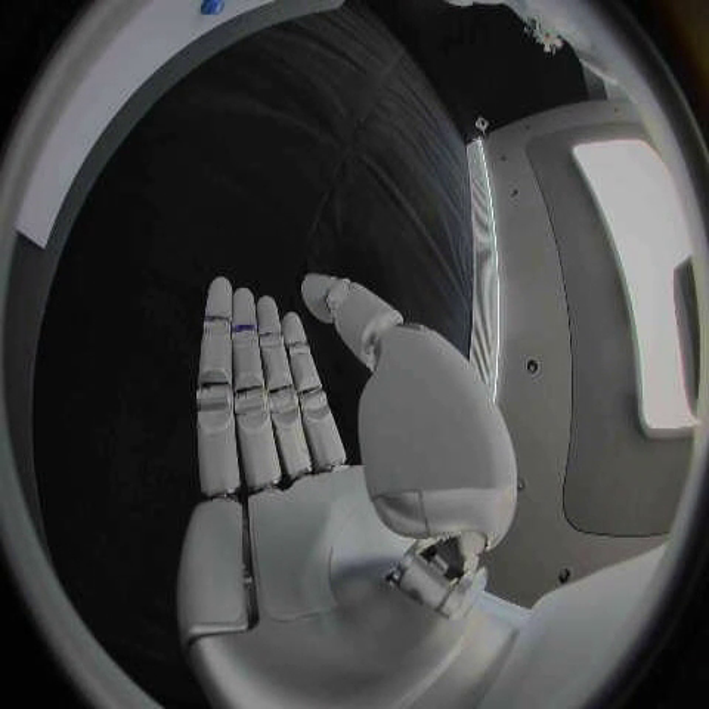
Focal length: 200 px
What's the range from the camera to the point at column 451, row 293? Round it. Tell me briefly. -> Its depth is about 135 cm.
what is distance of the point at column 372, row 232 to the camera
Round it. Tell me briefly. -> 85 cm.
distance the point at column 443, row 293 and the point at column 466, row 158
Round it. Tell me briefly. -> ~201 cm
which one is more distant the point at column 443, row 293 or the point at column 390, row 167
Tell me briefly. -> The point at column 443, row 293.
